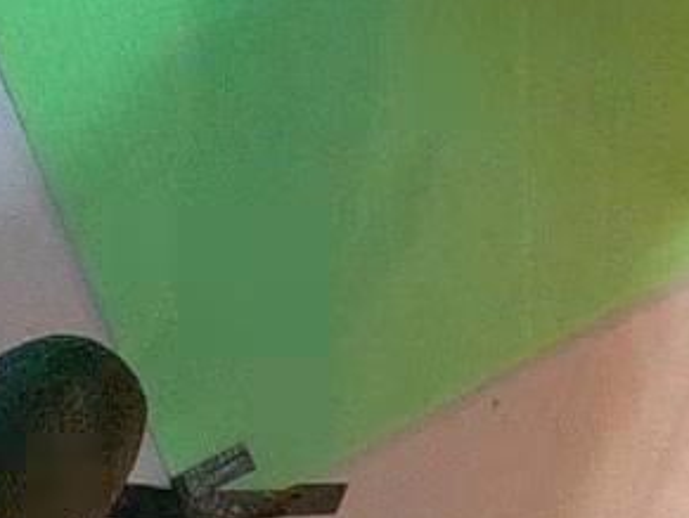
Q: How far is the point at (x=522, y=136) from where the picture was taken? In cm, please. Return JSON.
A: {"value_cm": 34.0}
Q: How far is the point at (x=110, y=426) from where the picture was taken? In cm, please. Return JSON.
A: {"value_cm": 9.2}
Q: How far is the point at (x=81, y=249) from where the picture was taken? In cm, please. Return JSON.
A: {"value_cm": 27.8}
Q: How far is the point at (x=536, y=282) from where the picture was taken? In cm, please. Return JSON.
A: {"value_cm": 38.1}
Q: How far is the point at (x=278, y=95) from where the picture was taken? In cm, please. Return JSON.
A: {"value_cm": 28.5}
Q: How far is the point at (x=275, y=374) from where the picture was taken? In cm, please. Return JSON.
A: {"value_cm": 33.5}
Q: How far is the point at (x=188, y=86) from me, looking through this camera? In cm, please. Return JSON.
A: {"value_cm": 27.0}
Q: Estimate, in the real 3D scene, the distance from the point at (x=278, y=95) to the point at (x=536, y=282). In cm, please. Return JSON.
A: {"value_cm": 14.6}
